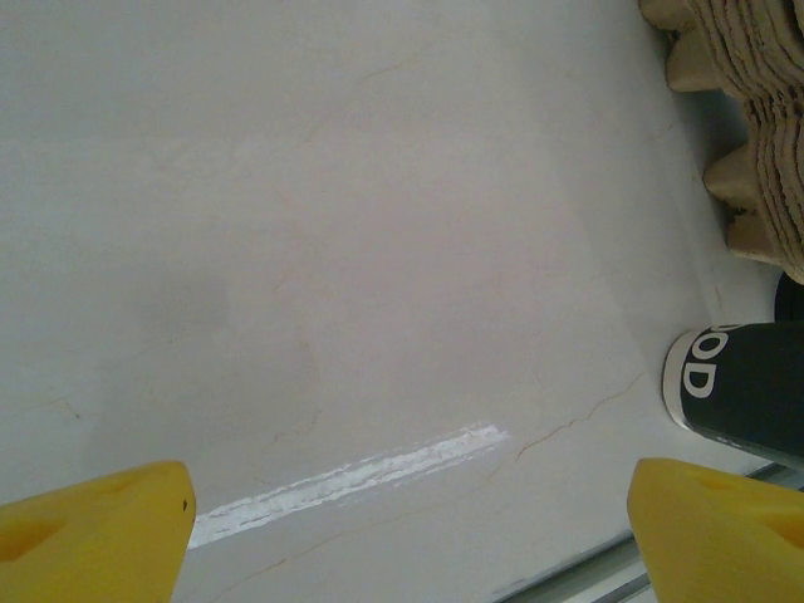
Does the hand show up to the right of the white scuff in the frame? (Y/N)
Y
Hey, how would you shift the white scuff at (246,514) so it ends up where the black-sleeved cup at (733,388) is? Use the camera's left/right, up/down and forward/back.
Right by 22.3 centimetres, then up by 4.0 centimetres, then forward by 4.8 centimetres
